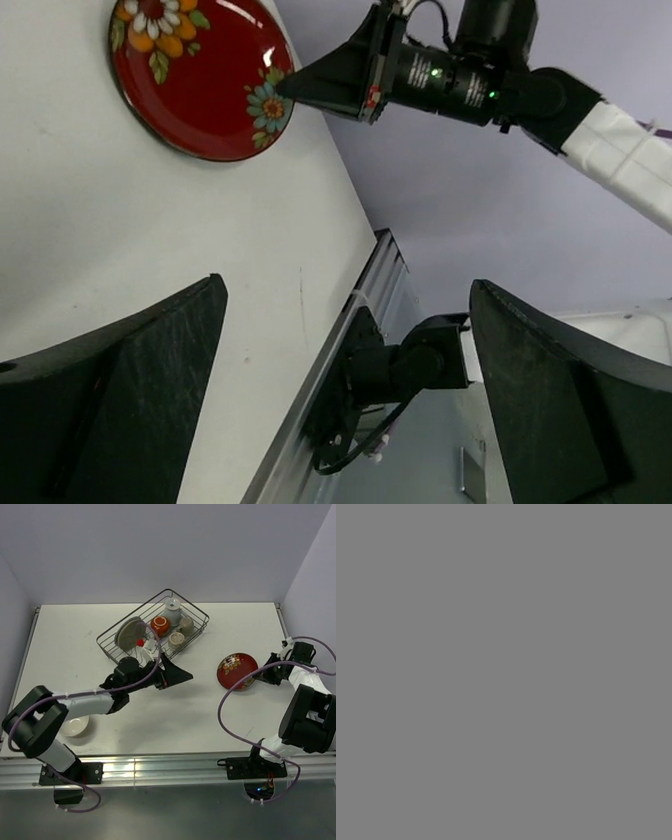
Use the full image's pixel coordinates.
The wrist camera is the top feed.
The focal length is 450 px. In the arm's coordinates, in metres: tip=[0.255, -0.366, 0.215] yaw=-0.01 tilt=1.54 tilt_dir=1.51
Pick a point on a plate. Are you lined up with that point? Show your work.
Plate: at (195, 60)
Going straight down, the gripper lands at: (14, 371)
Gap right in the image ≈ 0.009 m
Gap up in the image ≈ 0.264 m
Image right, in the arm's axes = (cos(yaw), sin(yaw)) = (cos(-0.01), sin(-0.01)) = (1.000, -0.010)
Image up, in the arm's axes = (-sin(yaw), cos(yaw)) = (0.010, 1.000)
Move = gap right · image right + gap up · image up = 0.009 · (1.000, -0.010) + 0.264 · (0.010, 1.000) = (0.012, 0.264) m
Goal = tip + move = (0.255, -0.366) + (0.012, 0.264) = (0.267, -0.102) m
Length of the move = √(0.012² + 0.264²) = 0.264 m
Lined up (within 0.02 m)? 0.264 ≥ 0.02, so no
